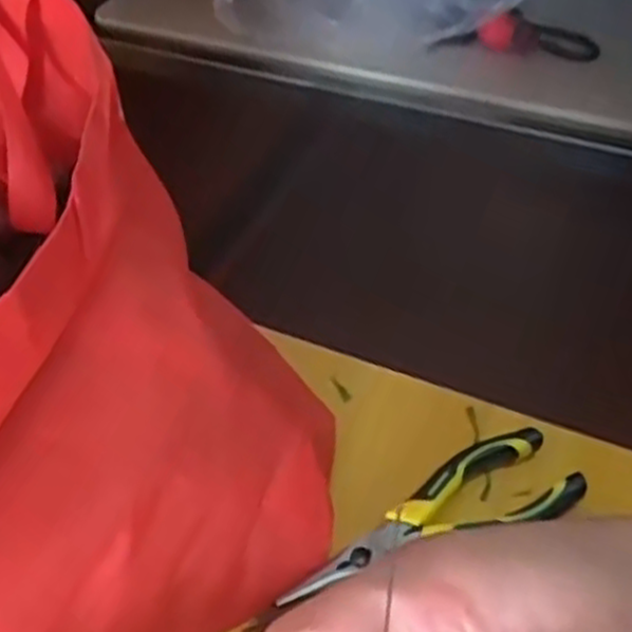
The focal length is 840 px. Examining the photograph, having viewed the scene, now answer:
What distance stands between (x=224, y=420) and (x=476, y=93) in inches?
14.50

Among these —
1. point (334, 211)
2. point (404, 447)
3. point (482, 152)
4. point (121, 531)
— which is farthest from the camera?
point (334, 211)

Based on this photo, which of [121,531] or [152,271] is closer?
[121,531]

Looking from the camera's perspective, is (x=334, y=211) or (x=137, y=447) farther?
(x=334, y=211)

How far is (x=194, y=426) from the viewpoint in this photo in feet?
1.190

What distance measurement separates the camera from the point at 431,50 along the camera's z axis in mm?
653

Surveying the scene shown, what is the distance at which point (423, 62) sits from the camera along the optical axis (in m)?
0.666

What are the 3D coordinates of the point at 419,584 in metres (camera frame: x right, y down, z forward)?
(0.021, 0.056, 0.177)

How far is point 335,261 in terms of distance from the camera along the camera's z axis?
88.9 centimetres

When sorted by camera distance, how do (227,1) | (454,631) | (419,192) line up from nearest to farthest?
(454,631), (227,1), (419,192)

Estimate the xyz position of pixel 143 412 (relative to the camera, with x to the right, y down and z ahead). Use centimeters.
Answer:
(-7.3, 4.0, 35.3)

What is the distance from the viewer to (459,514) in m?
0.425

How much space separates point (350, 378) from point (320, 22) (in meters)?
0.344

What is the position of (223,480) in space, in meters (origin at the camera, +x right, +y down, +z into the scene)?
(-0.040, 0.071, 0.365)

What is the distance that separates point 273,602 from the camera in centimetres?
39.3

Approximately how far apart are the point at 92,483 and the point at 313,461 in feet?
0.379

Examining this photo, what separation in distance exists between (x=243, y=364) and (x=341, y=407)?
0.378 ft

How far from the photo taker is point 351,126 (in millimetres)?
698

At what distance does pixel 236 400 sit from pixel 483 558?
0.211 m

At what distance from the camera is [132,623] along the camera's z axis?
339mm

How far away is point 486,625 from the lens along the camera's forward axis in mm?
176

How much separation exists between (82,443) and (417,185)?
0.470m

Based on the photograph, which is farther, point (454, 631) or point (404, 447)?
point (404, 447)
